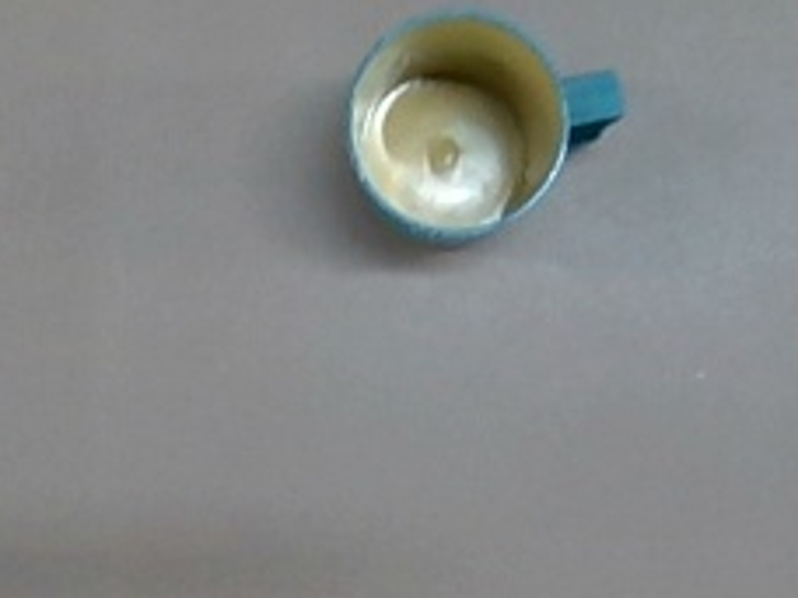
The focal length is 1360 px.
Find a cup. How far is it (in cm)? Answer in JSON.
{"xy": [467, 120], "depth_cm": 57.2}
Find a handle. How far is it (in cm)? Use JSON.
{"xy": [589, 96], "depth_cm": 54.2}
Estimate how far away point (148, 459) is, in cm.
60.7
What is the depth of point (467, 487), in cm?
60.5
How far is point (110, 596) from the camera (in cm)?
61.4
